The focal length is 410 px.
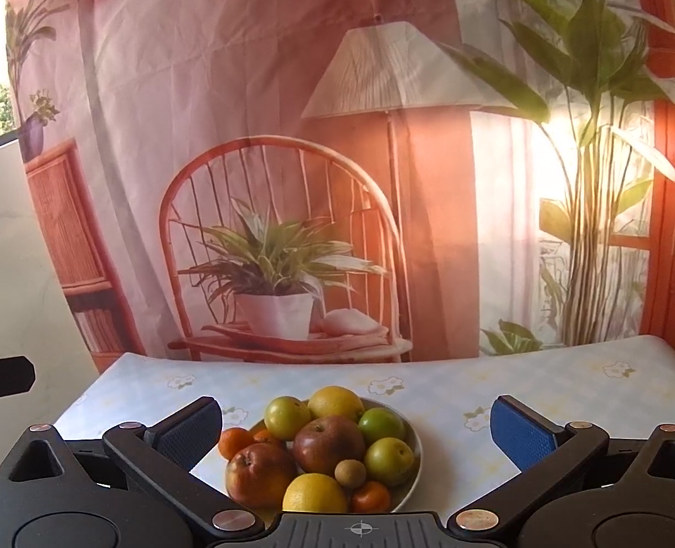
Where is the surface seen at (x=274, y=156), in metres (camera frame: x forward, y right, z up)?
(0.565, -0.089, 0.165)

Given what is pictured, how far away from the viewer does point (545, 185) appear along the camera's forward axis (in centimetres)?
51.3

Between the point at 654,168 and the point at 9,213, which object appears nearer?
the point at 654,168

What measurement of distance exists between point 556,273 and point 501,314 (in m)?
0.11

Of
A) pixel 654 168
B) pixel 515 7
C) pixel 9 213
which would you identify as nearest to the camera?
pixel 515 7

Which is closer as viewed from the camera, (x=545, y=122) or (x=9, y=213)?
(x=545, y=122)

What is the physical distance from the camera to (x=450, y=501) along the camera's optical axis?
32.2 cm

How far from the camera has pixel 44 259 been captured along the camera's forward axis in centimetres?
88.0

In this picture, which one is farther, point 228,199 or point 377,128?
point 228,199

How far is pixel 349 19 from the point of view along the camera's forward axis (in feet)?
1.53

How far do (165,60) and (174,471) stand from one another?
633mm

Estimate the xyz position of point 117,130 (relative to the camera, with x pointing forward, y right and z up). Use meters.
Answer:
(0.593, -0.368, 0.244)

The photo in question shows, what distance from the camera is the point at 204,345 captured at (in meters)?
0.75

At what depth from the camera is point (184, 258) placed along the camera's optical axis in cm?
67.3

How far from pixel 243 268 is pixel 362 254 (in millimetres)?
195

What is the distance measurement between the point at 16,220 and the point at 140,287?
1.595 ft

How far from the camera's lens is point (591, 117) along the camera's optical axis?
455 mm

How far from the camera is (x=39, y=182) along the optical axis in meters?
0.66

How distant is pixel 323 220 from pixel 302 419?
0.30m

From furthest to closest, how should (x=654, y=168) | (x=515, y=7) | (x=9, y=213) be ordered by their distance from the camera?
(x=9, y=213), (x=654, y=168), (x=515, y=7)

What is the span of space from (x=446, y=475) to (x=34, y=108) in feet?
2.97

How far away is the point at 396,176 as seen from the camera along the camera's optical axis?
0.55 m

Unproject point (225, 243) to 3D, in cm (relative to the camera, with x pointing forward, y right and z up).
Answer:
(64.3, -17.9, 4.9)
